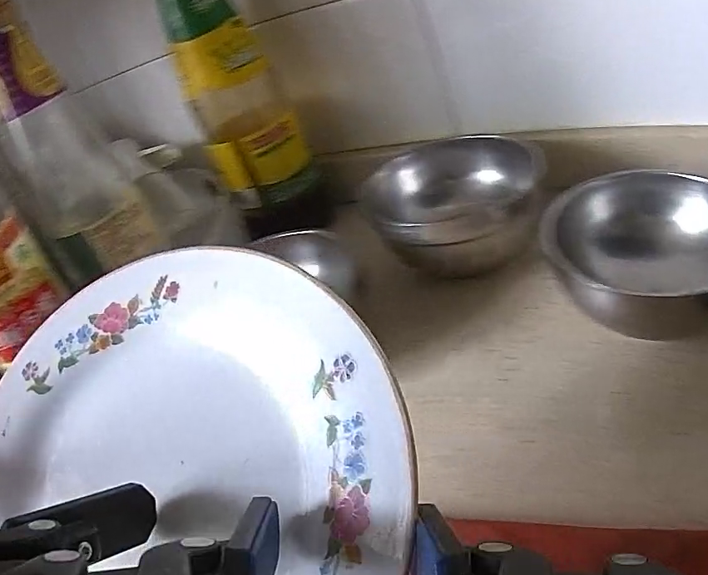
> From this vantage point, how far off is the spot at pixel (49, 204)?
33.2 cm
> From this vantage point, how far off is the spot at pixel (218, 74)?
40.1 cm
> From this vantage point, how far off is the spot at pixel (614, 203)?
33.1 cm
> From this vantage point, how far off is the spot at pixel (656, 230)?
32.0 cm
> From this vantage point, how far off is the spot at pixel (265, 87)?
42.6 cm
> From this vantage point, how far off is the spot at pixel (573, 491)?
24.3 cm
